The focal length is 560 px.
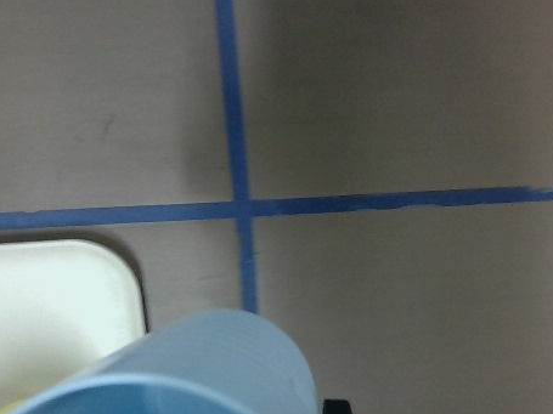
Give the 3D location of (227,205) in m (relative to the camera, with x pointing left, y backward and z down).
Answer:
(0.028, -0.326, -0.001)

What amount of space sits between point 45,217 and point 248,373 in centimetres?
22.2

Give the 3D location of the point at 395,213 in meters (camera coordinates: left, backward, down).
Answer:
(-0.071, -0.339, 0.004)

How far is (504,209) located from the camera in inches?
13.66

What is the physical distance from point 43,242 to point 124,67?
10.6 centimetres

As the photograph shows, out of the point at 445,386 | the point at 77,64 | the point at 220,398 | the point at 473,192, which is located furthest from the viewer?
the point at 445,386

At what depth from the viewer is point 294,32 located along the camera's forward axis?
1.015 ft

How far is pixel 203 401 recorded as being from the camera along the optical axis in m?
0.184

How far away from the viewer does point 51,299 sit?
0.323 metres

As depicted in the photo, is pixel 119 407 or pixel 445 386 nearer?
pixel 119 407

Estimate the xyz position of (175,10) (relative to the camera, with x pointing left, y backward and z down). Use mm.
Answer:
(53, -300, -103)

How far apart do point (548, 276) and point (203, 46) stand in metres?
0.256

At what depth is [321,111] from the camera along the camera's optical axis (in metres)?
0.320

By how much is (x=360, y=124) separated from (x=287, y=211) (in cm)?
6.5

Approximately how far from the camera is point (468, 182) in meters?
0.340

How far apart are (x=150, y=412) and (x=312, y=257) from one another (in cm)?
17.4

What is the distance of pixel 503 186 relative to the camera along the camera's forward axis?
343 millimetres

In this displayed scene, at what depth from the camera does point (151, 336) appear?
0.160 meters

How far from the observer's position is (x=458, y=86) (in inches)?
12.86

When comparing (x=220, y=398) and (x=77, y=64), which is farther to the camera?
(x=77, y=64)

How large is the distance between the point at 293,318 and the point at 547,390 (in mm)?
187

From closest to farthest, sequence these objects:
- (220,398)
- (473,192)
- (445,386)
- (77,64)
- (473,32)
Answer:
1. (220,398)
2. (77,64)
3. (473,32)
4. (473,192)
5. (445,386)

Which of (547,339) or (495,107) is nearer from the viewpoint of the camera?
(495,107)
